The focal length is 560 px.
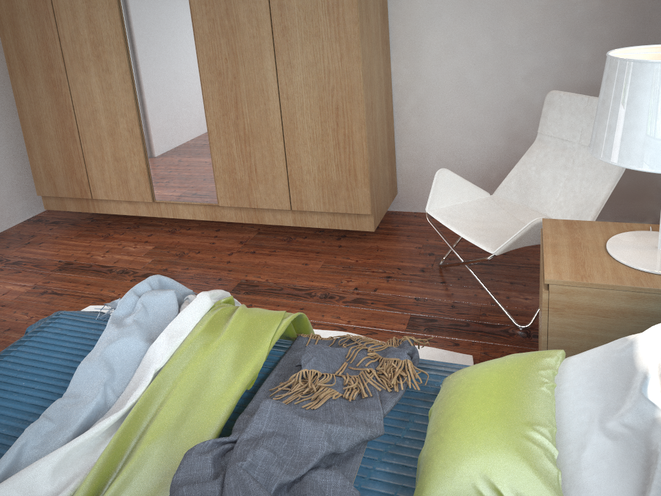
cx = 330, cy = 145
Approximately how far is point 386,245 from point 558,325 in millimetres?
1453

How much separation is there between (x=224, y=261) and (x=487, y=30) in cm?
185

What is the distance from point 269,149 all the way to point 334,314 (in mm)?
940

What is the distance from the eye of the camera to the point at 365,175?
279 cm

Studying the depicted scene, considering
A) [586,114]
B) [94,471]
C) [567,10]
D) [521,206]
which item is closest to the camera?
[94,471]

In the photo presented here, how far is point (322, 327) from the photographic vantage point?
232 cm

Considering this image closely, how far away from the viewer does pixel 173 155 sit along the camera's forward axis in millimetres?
3160

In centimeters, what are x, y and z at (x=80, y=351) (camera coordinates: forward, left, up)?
(178, 79, -65)

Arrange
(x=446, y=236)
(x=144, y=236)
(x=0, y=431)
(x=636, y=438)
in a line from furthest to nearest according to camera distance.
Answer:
(x=144, y=236) → (x=446, y=236) → (x=0, y=431) → (x=636, y=438)

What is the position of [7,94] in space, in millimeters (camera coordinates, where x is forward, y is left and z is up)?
(3672, 2106, 333)

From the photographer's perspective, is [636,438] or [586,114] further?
[586,114]

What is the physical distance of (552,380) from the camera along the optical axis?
1.23m

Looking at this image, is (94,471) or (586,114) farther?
(586,114)

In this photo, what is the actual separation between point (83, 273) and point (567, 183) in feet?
8.05

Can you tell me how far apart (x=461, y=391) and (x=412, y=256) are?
1.62m

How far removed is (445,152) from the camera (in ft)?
10.6

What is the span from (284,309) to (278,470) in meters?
1.37

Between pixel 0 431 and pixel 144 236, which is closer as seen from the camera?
pixel 0 431

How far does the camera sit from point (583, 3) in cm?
280

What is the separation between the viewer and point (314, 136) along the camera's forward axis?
9.27ft

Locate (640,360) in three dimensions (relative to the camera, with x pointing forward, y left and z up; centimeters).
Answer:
(122, -67, -46)

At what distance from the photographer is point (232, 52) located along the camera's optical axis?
112 inches

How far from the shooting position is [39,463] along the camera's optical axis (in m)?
1.22
